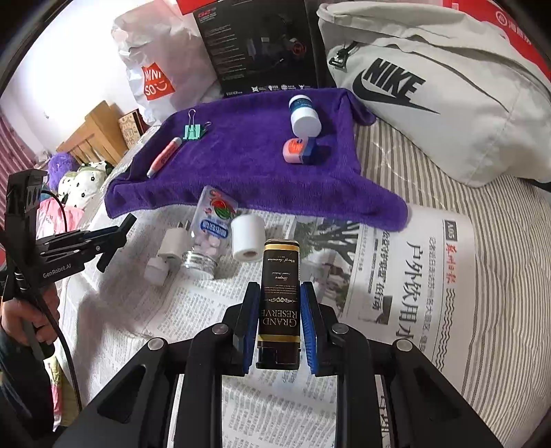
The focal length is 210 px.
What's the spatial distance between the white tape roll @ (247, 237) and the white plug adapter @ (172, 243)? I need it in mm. 77mm
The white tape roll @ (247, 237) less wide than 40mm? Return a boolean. true
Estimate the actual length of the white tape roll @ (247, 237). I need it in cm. 3.9cm
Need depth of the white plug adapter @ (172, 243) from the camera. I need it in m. 0.181m
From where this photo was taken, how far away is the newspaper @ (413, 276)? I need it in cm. 14.3cm
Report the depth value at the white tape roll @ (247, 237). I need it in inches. 6.5in
